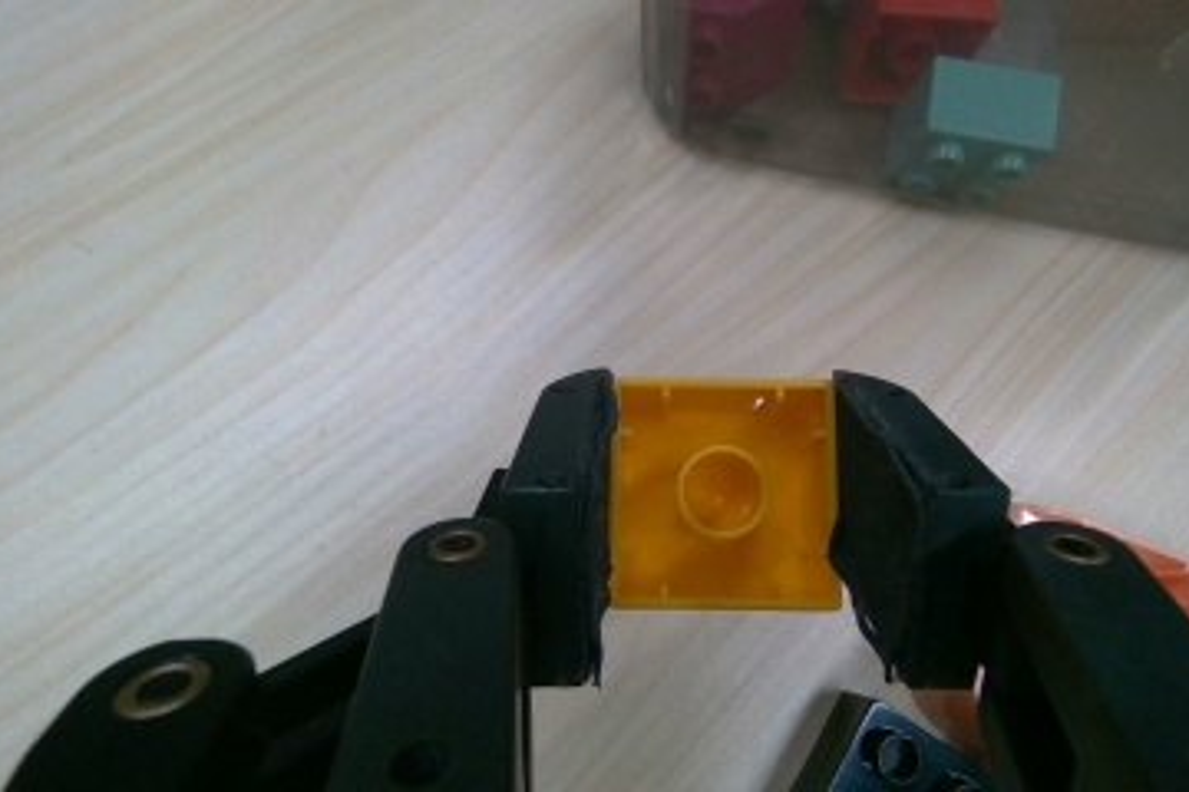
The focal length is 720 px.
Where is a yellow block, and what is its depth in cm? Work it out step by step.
Location: (721, 443)
Opposite edges: (726, 381), (726, 605)
Size in pixels = 605 − 381 = 224 px
Physical size ≈ 3.1 cm
Distance = focal length × physical size / size in pixels = 720 × 3.1 / 224 = 10.0 cm
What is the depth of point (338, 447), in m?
0.171
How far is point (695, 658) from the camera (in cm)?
16.2
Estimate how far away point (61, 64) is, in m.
0.198
